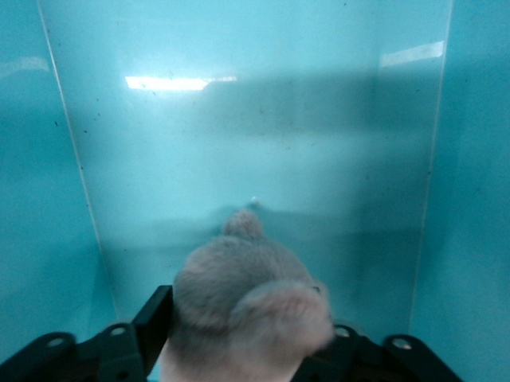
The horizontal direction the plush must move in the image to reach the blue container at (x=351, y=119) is right.
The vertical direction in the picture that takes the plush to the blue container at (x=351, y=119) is up.
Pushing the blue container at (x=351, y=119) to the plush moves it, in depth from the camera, closer
